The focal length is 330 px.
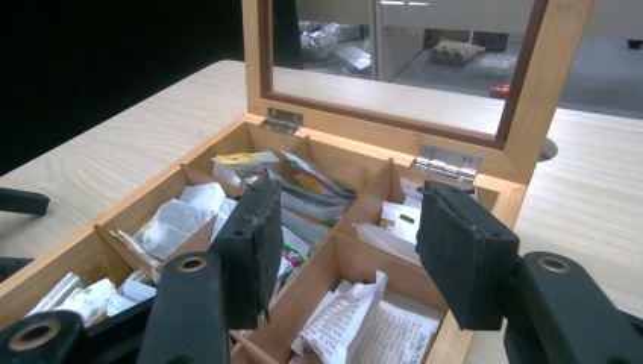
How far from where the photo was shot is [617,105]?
1.374 m

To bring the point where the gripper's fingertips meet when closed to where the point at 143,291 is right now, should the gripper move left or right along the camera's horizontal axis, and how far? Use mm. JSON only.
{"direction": "left", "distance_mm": 97}

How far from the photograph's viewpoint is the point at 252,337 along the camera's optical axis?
5.63 inches

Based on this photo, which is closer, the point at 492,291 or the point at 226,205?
the point at 492,291

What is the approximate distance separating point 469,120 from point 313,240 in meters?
0.118

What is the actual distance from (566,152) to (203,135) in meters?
0.404

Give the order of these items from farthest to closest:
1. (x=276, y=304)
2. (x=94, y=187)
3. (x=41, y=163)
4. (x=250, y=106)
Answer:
(x=41, y=163)
(x=94, y=187)
(x=250, y=106)
(x=276, y=304)

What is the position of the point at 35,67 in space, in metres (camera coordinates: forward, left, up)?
(0.744, 0.648, 0.260)

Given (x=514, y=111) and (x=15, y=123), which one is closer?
(x=514, y=111)

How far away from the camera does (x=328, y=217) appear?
7.33 inches

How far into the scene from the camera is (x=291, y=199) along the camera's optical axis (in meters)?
0.195

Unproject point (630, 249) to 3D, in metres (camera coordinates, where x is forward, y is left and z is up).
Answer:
(0.228, -0.215, -0.047)

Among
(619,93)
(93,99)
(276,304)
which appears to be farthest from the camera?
(619,93)

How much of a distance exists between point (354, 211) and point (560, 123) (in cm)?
28.8

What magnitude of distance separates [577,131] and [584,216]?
0.121 metres

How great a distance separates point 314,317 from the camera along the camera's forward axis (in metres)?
0.185

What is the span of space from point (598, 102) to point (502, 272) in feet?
5.926

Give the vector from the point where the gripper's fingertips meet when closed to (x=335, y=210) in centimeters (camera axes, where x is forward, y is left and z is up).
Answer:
(7.1, 0.1, -0.9)

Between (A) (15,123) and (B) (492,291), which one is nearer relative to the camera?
(B) (492,291)

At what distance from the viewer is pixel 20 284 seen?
0.187 m

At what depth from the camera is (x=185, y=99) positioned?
20.45 inches

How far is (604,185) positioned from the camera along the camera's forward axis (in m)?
0.273

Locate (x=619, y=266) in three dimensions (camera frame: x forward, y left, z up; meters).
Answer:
(0.220, -0.201, -0.057)

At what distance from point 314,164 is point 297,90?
0.064 meters

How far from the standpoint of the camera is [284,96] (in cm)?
27.3

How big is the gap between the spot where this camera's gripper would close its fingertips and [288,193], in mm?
101

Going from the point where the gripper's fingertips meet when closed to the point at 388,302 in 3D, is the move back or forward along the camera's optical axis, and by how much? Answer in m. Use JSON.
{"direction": "forward", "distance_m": 0.063}
